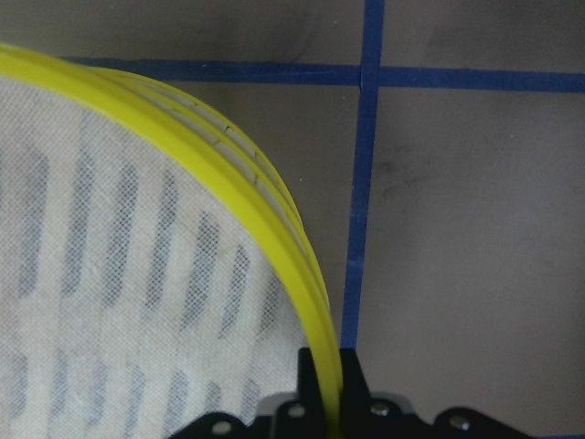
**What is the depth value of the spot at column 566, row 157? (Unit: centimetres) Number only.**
23.7

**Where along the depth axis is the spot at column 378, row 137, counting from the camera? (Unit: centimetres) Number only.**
22.7

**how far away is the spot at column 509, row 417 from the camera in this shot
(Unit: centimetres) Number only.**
28.4

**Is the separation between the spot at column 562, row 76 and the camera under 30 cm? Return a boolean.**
true

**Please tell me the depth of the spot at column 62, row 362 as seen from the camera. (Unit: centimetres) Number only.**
15.6

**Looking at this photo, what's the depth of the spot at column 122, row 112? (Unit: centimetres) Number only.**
10.6

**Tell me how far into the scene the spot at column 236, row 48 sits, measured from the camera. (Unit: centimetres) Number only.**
21.0

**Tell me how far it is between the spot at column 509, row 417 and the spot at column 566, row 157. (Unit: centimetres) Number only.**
17.5

